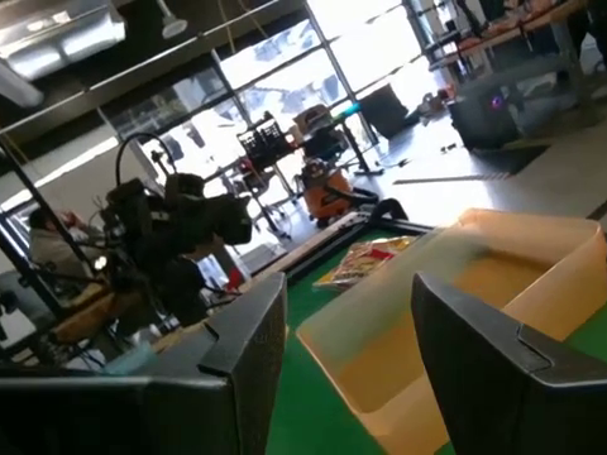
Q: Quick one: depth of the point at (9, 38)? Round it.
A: 3.1 m
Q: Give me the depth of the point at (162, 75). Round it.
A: 3.9 m
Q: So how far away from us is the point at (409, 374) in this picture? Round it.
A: 0.4 m
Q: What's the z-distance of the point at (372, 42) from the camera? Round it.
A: 4.0 m
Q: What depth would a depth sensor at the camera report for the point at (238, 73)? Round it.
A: 3.9 m
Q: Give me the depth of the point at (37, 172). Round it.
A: 3.8 m
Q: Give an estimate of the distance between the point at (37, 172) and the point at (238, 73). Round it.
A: 2.0 m
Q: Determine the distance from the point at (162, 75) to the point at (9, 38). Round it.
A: 1.2 m
